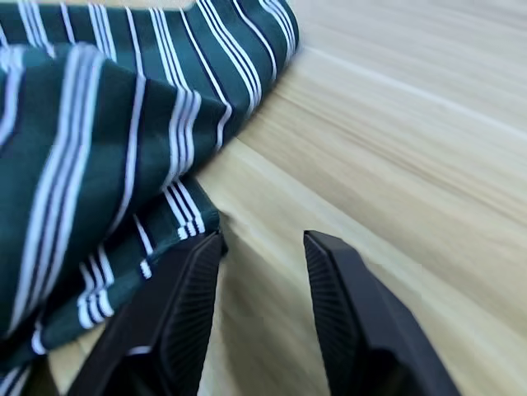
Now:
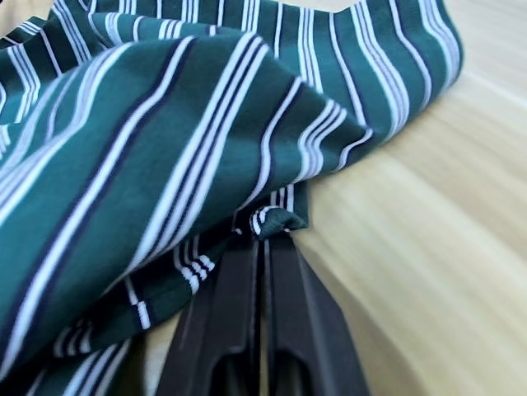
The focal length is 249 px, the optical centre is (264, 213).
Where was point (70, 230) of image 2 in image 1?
out of view
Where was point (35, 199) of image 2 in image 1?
out of view
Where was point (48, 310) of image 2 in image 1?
out of view
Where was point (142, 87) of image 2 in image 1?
out of view
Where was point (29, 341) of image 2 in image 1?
on the gripper
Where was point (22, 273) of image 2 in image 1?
out of view
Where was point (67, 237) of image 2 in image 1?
out of view
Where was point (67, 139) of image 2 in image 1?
out of view
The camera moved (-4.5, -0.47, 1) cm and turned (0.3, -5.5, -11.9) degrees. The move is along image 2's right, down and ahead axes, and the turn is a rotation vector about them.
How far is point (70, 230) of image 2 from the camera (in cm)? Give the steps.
In image 1: out of view, so can't triangulate
Depth by eye ~ 6.5 cm
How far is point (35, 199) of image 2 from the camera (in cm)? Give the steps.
In image 1: out of view, so can't triangulate
Depth by eye ~ 6.7 cm
